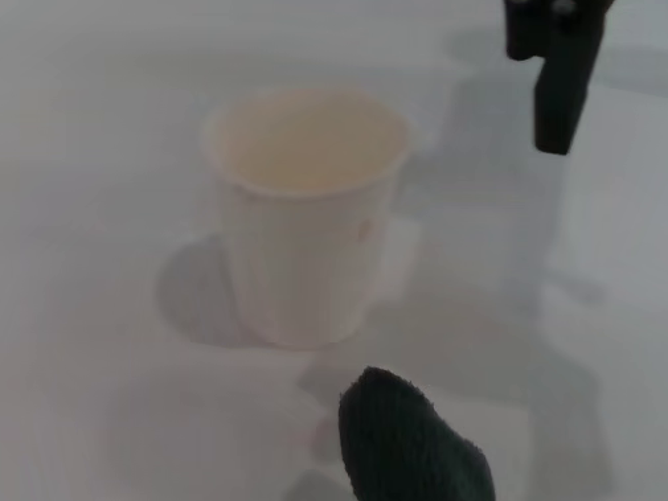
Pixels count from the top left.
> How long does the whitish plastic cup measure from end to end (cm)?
9.6
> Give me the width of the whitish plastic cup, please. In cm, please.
5.5
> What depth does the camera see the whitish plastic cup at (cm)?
29.7
